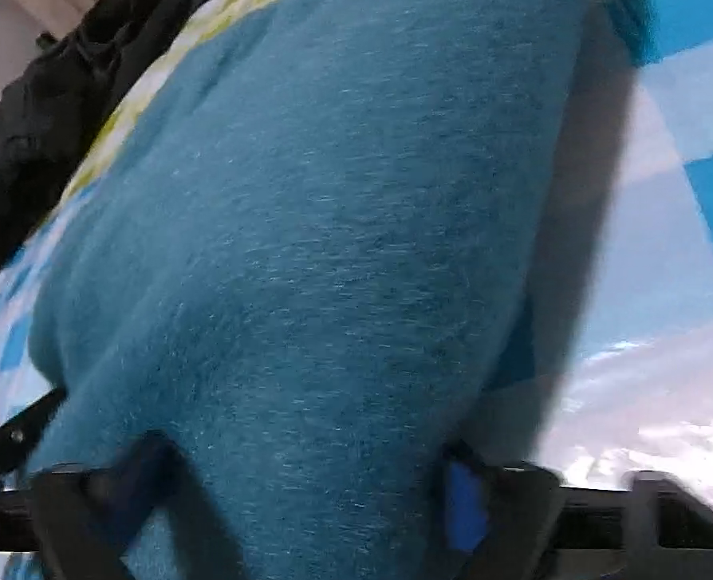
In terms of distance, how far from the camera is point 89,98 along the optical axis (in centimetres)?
72.5

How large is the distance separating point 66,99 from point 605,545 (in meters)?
0.798

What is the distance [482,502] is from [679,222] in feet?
0.354

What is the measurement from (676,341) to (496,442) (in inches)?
2.08

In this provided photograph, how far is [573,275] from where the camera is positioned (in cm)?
16.1

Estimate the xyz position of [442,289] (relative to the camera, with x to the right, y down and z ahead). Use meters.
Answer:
(0.016, 0.000, 0.110)

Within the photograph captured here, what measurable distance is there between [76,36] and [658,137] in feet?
2.917

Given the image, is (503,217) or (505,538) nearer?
(505,538)

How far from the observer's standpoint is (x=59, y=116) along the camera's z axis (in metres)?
0.678

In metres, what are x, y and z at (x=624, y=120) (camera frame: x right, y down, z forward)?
(0.091, -0.056, 0.180)

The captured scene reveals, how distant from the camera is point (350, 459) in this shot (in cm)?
10.2

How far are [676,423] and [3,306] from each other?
664 mm

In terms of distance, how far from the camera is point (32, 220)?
0.715 m

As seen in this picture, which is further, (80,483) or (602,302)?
(602,302)

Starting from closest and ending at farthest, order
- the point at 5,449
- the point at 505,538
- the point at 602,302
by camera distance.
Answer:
the point at 505,538, the point at 602,302, the point at 5,449

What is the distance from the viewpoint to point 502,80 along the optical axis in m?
0.129

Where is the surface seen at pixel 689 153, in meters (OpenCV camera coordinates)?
(0.102, -0.041, 0.158)

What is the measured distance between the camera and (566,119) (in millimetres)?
197

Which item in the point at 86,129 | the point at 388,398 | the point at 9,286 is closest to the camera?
the point at 388,398

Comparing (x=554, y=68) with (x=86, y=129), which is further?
(x=86, y=129)

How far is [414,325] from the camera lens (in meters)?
0.108

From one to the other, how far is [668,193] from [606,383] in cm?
6.1

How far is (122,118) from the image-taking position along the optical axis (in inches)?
26.16
